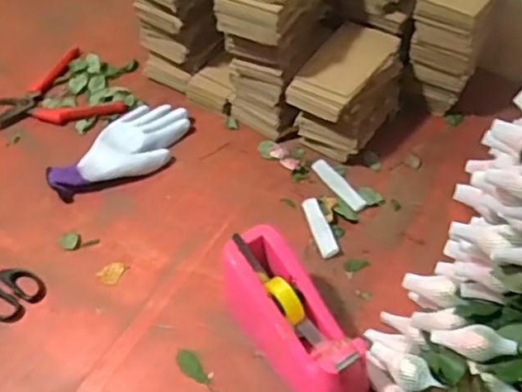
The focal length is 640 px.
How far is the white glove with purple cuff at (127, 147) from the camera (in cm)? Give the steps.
Edges: (52, 189), (187, 112)
Real span ≈ 20.9 cm
Apparent span = √((187 - 52)² + (189 - 112)²) = 155 px
Distance = focal length · real span / apparent span = 640 · 20.9 / 155 = 86.3 cm
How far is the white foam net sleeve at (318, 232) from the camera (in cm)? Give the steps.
Edges: (307, 199), (333, 257)
Real span ≈ 8.0 cm
Apparent span = √((333 - 307)² + (257 - 199)²) = 64 px
Distance = focal length · real span / apparent span = 640 · 8.0 / 64 = 80.0 cm
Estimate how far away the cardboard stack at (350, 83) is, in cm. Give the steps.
Edges: (398, 37), (300, 142)
Real span ≈ 19.5 cm
Apparent span = √((398 - 300)² + (142 - 37)²) = 144 px
Distance = focal length · real span / apparent span = 640 · 19.5 / 144 = 86.7 cm
